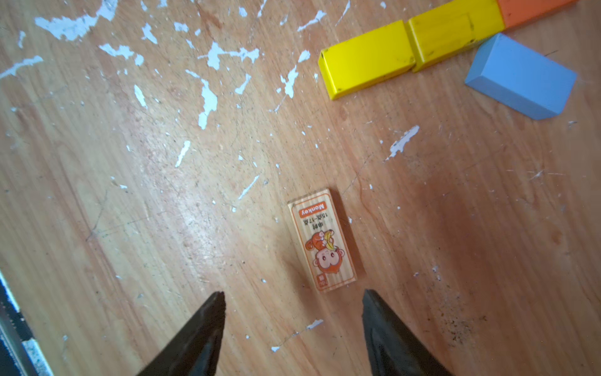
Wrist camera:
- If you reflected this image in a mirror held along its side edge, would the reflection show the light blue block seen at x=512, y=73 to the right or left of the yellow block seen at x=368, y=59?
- left
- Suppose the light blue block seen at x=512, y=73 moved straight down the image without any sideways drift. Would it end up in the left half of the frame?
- no
